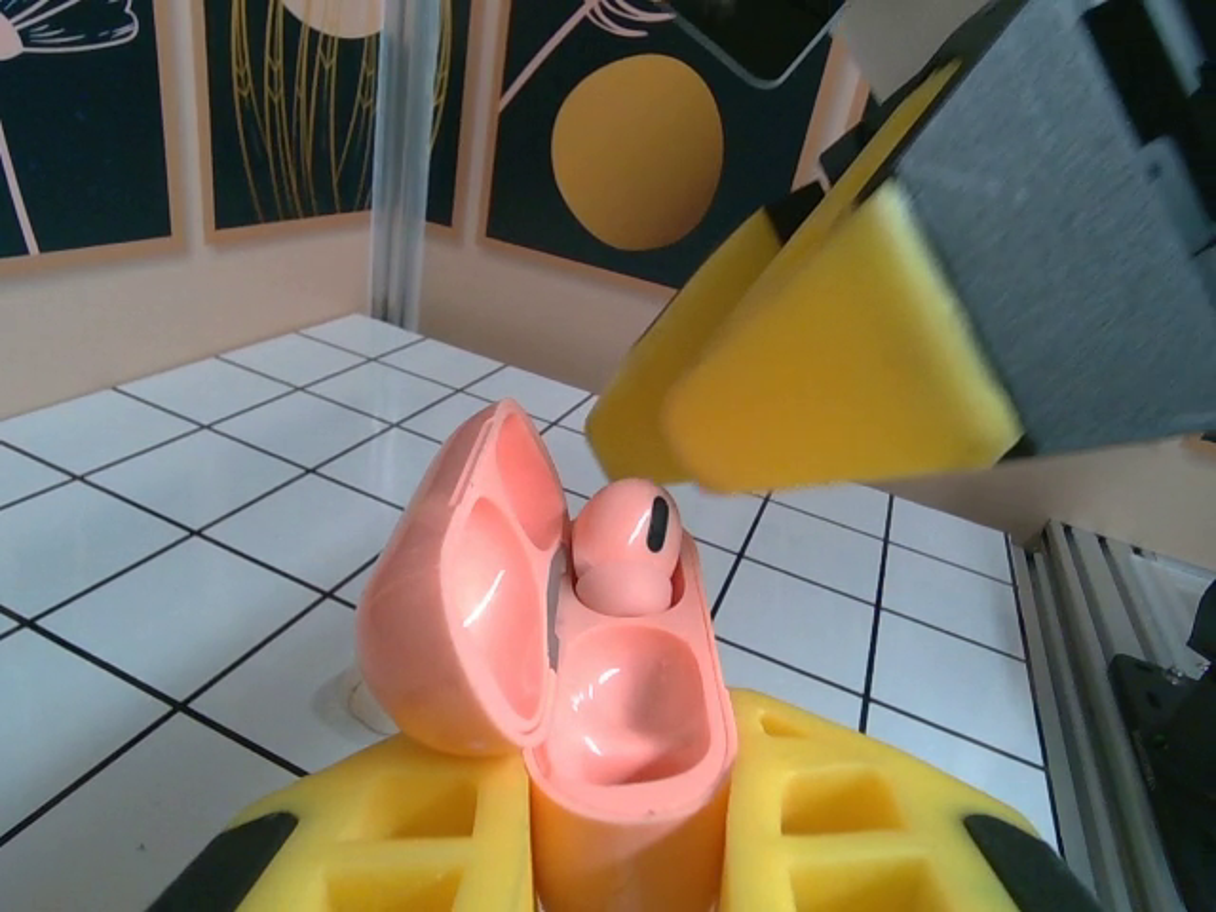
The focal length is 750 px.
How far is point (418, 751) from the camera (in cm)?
7.2
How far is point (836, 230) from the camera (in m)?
0.09
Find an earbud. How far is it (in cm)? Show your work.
Position in the image: (627, 532)
Endpoints: (573, 542), (679, 552)
Size in pixels = √((679 - 573)² + (552 - 542)²) = 106 px
Actual size ≈ 1.4 cm
Depth = focal length × actual size / size in pixels = 750 × 1.4 / 106 = 9.9 cm
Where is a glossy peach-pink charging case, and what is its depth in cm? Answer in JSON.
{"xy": [483, 654], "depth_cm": 6.7}
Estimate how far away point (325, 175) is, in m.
0.74
